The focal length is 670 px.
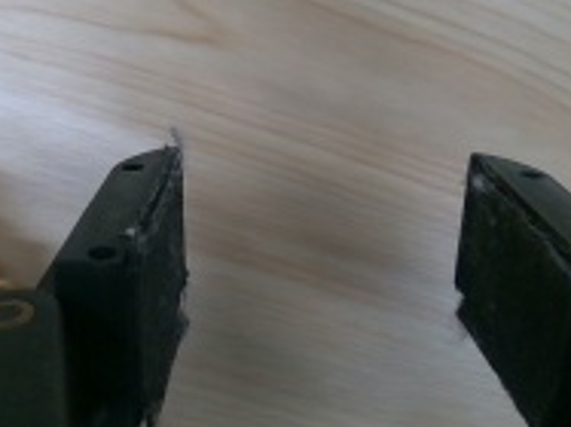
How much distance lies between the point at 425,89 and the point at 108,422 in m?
0.084

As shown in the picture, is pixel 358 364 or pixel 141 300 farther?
pixel 358 364

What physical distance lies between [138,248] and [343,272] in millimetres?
70

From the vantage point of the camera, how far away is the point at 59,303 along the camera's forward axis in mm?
72

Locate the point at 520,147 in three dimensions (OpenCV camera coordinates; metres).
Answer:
(0.047, -0.013, 0.133)

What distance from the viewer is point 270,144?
0.423 feet

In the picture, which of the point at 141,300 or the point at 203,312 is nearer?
the point at 141,300

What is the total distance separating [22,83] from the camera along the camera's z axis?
0.401 ft

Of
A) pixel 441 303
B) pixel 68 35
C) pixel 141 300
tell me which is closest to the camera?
pixel 141 300

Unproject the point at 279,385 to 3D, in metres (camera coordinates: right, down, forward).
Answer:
(-0.001, 0.038, 0.147)

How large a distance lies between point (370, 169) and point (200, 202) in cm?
3.5

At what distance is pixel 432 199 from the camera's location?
0.442 ft

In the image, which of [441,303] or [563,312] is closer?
[563,312]

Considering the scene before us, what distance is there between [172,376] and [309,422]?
0.106ft

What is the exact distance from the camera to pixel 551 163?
13.4 centimetres

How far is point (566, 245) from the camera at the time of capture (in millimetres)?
78

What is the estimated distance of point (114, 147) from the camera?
0.127m

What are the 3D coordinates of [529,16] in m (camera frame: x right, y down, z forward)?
(0.046, -0.037, 0.124)

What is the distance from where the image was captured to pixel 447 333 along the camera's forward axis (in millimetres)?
146

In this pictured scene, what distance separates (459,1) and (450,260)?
0.171ft

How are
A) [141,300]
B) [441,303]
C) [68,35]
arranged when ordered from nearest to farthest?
[141,300] → [68,35] → [441,303]

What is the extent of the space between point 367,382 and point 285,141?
2.26 inches

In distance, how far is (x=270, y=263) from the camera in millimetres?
137
